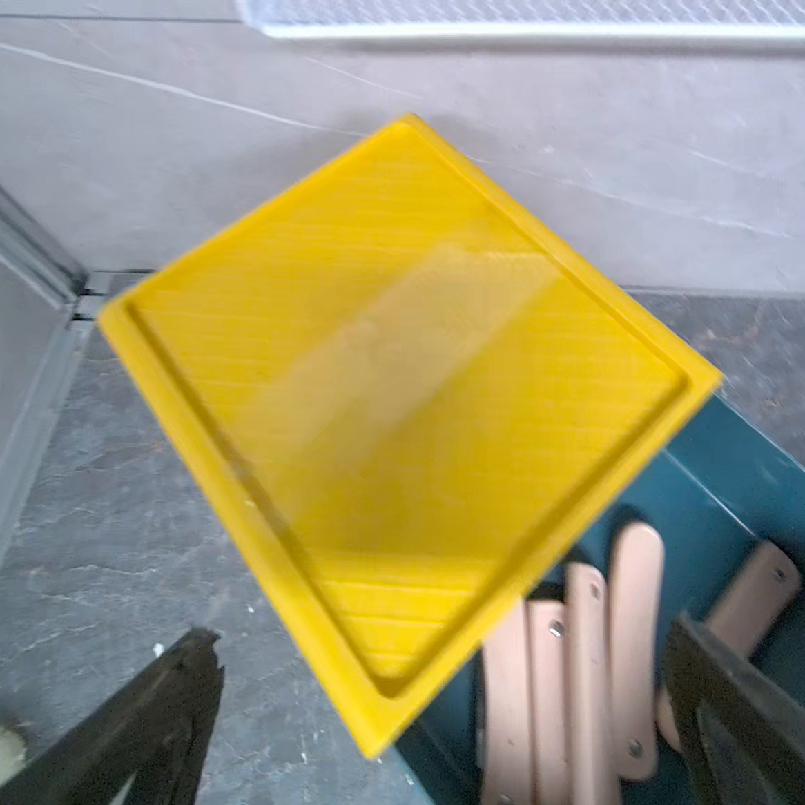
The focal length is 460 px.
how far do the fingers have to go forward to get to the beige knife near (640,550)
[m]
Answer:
0.103 meters.
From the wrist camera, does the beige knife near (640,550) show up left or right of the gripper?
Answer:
Right.
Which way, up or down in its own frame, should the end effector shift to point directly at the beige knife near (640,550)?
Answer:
Down.
